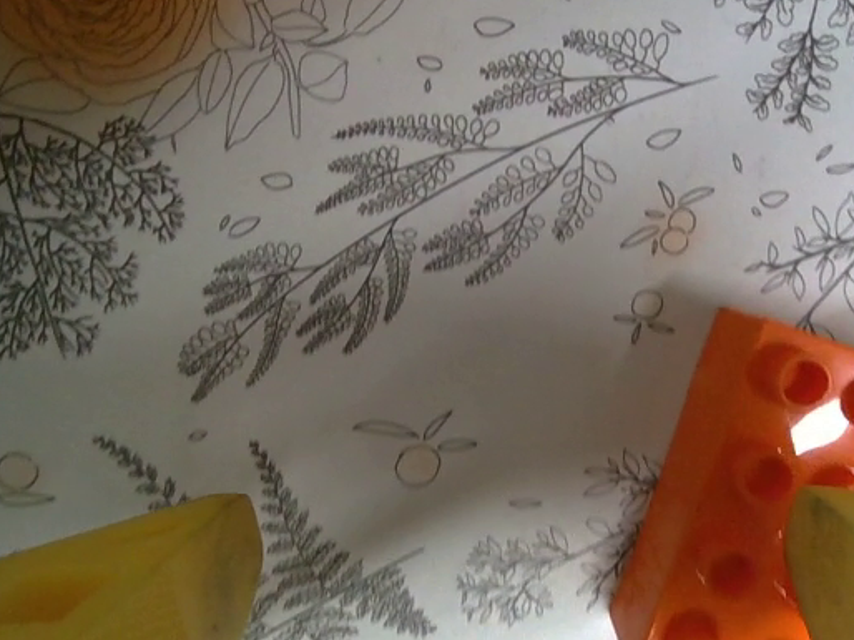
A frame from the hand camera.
Is the red-orange lego positioned less than 30 millimeters from the arm's fingertips?
Answer: Nope.
